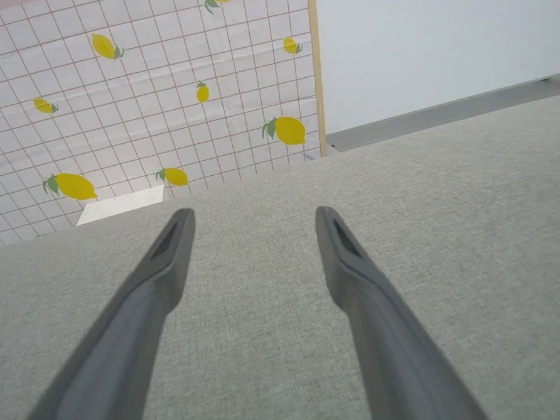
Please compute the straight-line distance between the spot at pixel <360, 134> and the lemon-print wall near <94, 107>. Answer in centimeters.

about 87.8cm

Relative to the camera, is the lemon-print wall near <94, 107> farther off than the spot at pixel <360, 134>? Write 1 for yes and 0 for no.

0

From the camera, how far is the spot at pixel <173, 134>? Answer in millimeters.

about 767mm

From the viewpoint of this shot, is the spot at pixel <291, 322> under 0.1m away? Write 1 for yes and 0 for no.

0

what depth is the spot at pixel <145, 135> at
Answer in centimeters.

about 74.6cm

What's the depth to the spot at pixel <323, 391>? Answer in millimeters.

about 148mm

